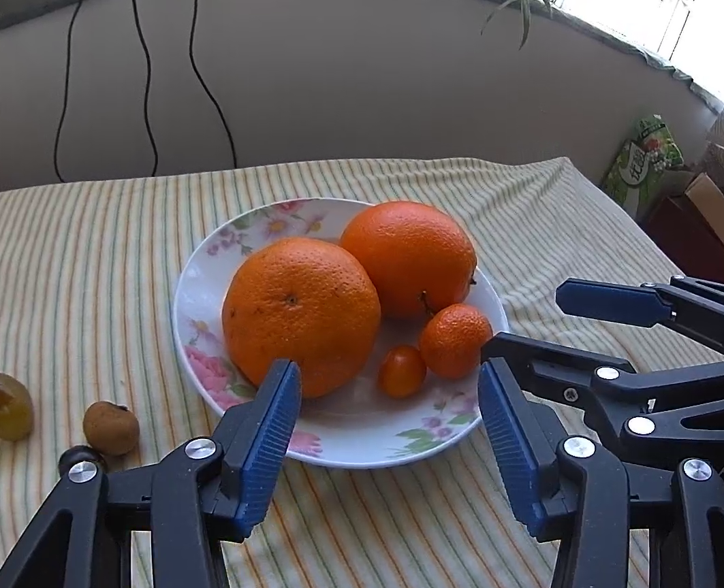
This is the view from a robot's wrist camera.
The distance separating the surface at (585, 184) and the white floral ceramic plate at pixel (330, 450) is roughly 44.0 cm.
The distance separating the striped cloth-covered bench at pixel (58, 284) and the tiny orange kumquat at pixel (402, 370) is roughly 22.0 cm.
The distance separating the surface at (111, 63) and the small mandarin at pixel (456, 339) is roughly 43.6 cm.
The distance separating the surface at (162, 292) and the surface at (411, 82) is roughly 42.9 cm.
The distance separating the surface at (119, 528) and the surface at (455, 537) is roughly 15.1 cm.
In this photo, of the white floral ceramic plate at pixel (330, 450) and the striped cloth-covered bench at pixel (58, 284), the one closer to the camera is the white floral ceramic plate.
Looking through the camera, the small mandarin at pixel (456, 339) is about 19.1 cm away.
